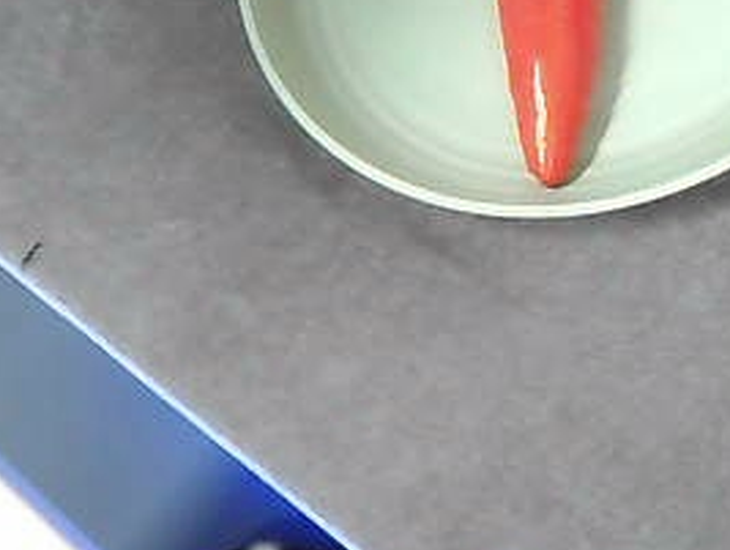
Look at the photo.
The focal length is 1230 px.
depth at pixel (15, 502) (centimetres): 37.3
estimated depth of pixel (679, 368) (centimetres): 32.9
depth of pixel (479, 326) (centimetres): 34.9
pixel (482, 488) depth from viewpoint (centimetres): 33.3
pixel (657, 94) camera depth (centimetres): 35.3
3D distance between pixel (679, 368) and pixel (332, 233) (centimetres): 11.0
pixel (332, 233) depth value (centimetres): 37.2
